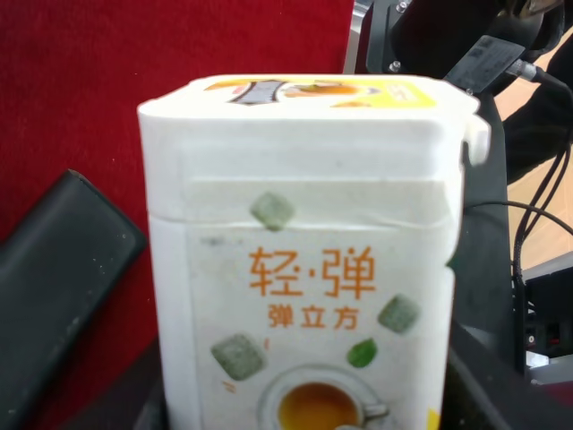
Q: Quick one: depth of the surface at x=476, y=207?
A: Around 0.495 meters.
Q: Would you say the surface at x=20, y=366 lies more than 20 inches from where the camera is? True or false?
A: False.
